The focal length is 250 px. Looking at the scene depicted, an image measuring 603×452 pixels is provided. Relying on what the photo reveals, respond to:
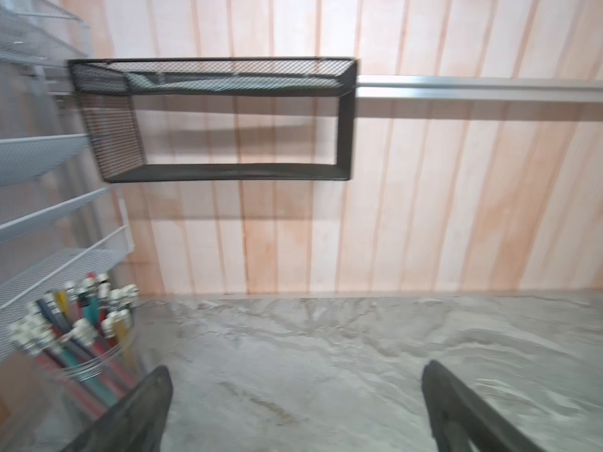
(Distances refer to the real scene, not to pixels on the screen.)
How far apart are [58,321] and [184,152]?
1.016 feet

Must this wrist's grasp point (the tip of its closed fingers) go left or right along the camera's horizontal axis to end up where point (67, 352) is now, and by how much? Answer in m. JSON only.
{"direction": "left", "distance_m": 0.191}

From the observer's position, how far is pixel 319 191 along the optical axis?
1.623 feet

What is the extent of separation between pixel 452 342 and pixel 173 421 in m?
0.42

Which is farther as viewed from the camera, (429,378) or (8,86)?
(8,86)

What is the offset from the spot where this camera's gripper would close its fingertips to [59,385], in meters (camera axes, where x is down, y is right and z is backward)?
(0.077, -0.209, -0.120)

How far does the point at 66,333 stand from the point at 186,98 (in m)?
0.35

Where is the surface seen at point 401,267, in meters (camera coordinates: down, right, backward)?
(0.084, 0.217, -0.551)

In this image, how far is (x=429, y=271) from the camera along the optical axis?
0.56 metres

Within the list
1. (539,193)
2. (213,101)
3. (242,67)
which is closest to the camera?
(242,67)

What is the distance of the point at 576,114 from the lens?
460mm

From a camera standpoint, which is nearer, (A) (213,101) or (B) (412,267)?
(A) (213,101)

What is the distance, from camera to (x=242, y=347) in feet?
1.31

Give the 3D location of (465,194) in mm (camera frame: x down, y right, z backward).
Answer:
(-57, 322, -503)

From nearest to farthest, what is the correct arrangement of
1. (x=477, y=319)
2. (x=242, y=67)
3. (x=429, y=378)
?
(x=429, y=378), (x=242, y=67), (x=477, y=319)

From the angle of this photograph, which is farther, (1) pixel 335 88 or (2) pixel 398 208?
(2) pixel 398 208

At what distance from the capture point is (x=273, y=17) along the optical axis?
0.38 m

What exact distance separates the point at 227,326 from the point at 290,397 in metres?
0.16

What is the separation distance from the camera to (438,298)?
50.4cm

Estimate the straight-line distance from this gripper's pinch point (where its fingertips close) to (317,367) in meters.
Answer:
0.31

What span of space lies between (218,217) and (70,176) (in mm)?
241

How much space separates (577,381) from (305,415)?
0.38m

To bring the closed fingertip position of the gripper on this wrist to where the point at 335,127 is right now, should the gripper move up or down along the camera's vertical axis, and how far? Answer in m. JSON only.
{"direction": "up", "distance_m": 0.213}

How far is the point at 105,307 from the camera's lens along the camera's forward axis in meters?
0.23

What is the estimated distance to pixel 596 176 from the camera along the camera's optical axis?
0.49 metres

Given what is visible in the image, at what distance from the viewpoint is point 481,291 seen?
1.721ft

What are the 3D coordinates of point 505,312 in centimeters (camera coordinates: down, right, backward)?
(14.9, 37.7, -47.2)
